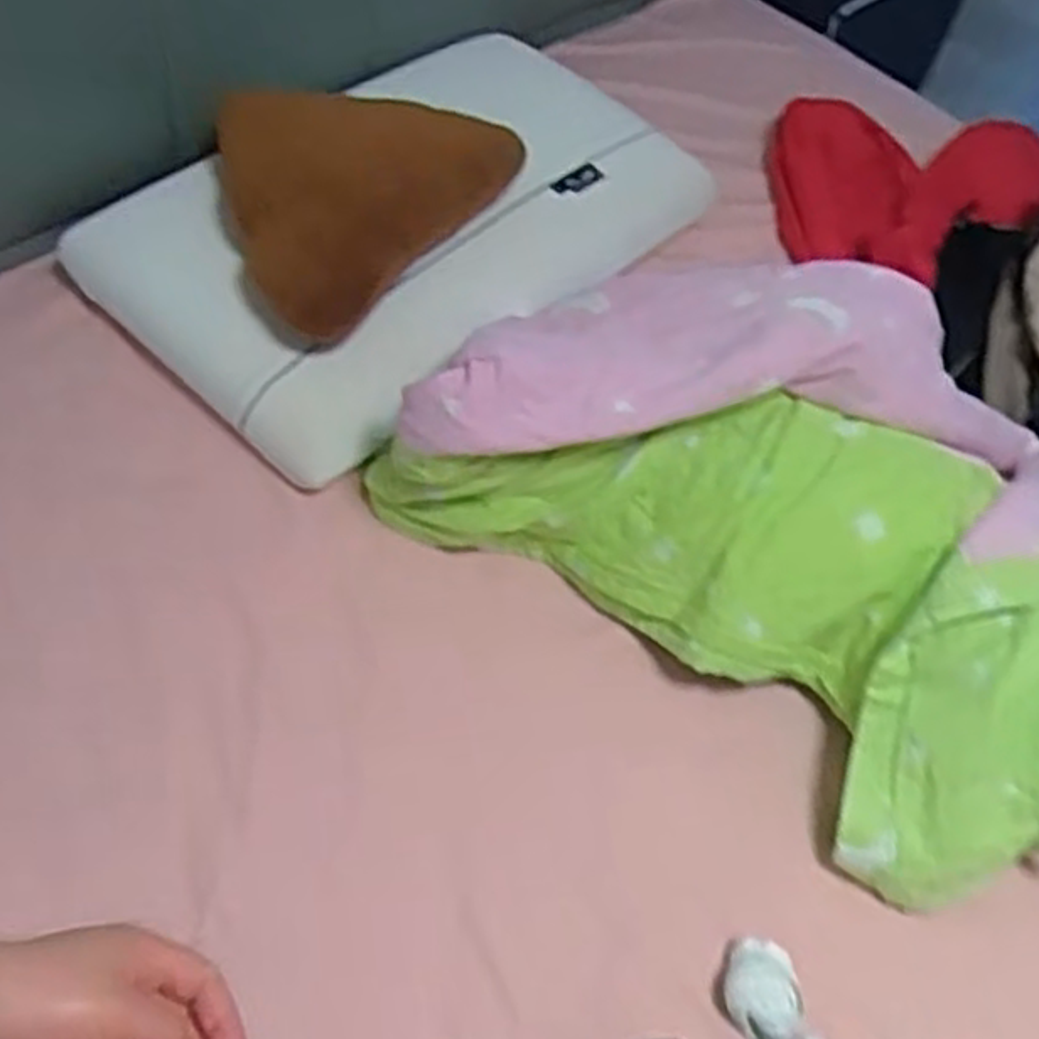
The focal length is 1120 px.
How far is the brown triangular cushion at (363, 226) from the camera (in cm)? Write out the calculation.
Edges: (217, 167), (522, 167)
Real size ≈ 31.0 cm
Apparent size = 522 - 217 = 305 px
Distance = focal length × real size / apparent size = 1120 × 31.0 / 305 = 113.8 cm
